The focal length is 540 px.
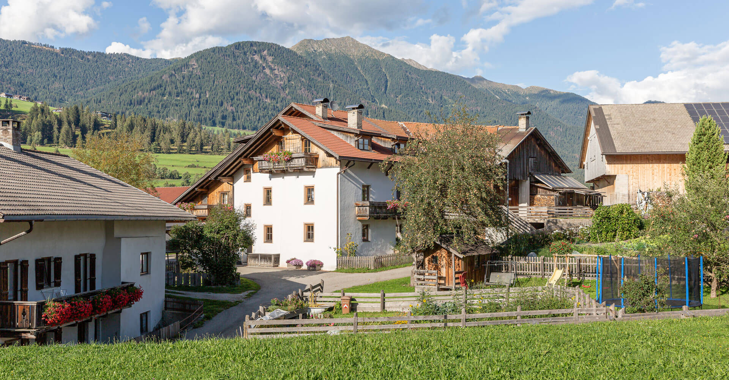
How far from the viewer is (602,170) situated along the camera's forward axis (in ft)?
138

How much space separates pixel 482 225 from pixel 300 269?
44.3ft

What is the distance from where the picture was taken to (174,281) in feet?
99.1

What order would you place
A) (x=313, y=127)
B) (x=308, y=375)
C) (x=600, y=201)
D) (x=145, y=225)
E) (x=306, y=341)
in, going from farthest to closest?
(x=600, y=201), (x=313, y=127), (x=145, y=225), (x=306, y=341), (x=308, y=375)

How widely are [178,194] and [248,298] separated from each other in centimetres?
5062

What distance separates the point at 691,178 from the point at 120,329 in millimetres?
26441

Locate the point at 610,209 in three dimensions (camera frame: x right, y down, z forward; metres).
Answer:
(15.50, 1.23, 33.97)

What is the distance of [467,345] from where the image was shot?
12.6 meters

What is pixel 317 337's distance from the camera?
1442 centimetres

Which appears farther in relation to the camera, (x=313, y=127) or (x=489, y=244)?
(x=313, y=127)

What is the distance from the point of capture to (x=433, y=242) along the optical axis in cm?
2728

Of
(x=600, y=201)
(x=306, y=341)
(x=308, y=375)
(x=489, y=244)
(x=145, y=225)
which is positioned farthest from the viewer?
(x=600, y=201)

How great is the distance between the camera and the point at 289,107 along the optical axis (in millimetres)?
42406

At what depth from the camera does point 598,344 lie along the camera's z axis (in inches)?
496

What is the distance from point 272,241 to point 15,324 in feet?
77.7

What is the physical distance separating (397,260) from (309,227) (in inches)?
254

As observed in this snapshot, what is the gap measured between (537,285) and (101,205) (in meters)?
17.5

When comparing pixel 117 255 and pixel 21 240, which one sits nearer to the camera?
pixel 21 240

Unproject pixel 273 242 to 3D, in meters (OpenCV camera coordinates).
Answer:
(-6.52, 3.73, 38.50)

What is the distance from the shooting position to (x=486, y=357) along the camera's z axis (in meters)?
11.2

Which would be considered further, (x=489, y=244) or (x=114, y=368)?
(x=489, y=244)

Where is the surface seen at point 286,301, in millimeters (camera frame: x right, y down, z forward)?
(-3103, 4469, 21562)

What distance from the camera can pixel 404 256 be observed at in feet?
124
